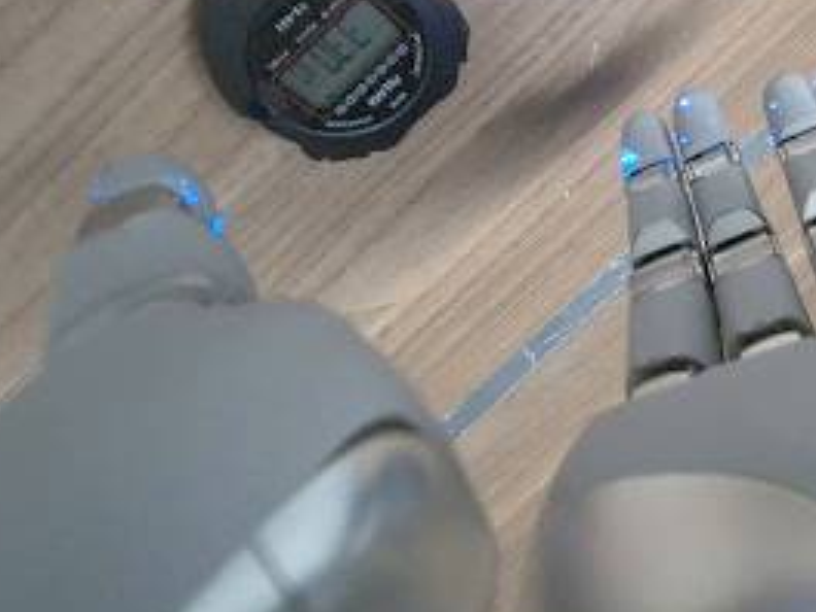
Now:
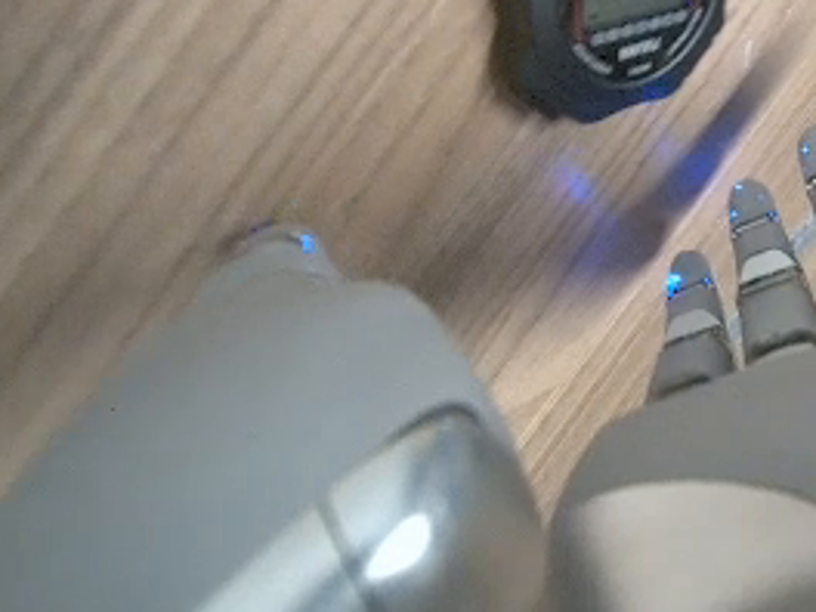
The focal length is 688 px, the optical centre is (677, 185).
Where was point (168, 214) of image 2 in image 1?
[39, 76]
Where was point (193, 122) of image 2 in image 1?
[64, 9]
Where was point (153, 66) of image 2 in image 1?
out of view
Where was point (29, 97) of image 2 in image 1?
out of view
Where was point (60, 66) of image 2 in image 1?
out of view
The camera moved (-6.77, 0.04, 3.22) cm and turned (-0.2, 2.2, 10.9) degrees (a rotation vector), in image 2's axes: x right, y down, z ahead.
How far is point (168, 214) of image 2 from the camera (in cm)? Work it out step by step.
Same point in image 1: (39, 76)
Lens distortion: small, but non-square pixels can throw off triangulation
Depth by eye ≈ 12.8 cm
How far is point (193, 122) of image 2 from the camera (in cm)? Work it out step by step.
Same point in image 1: (64, 9)
Lens distortion: small, but non-square pixels can throw off triangulation
Depth by eye ≈ 12.3 cm
